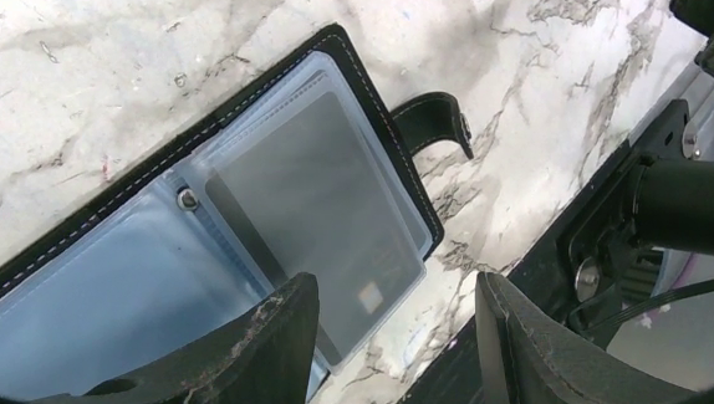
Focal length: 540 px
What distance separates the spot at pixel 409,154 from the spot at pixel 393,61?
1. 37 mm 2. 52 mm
1.
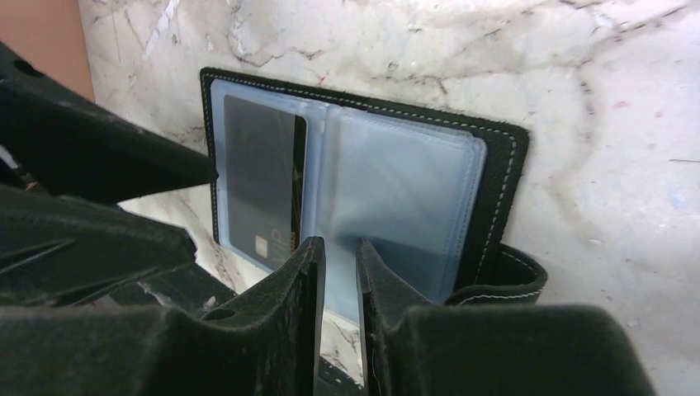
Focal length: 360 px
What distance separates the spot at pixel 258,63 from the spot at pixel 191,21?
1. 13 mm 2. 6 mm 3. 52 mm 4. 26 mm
3.
